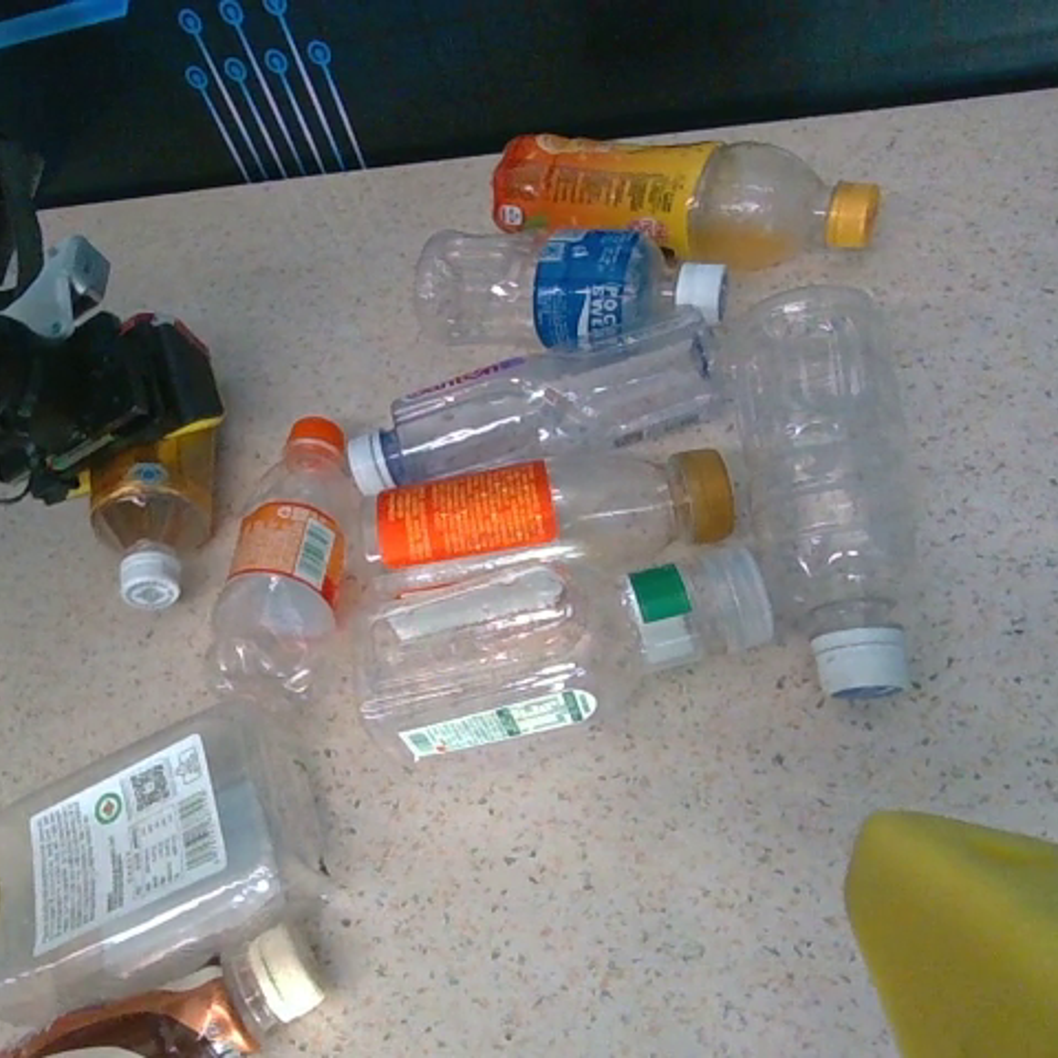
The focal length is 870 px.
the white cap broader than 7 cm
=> no
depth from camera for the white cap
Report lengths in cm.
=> 44.2 cm
